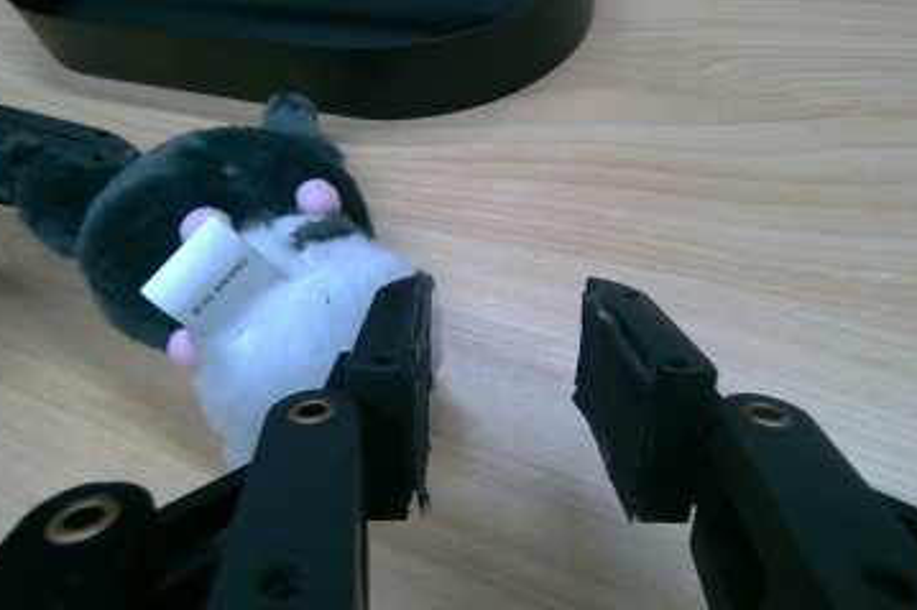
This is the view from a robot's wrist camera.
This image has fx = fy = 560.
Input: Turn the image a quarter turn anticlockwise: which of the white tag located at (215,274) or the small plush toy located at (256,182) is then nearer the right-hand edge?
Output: the white tag
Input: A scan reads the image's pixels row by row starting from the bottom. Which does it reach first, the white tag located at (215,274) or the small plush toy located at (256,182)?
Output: the white tag
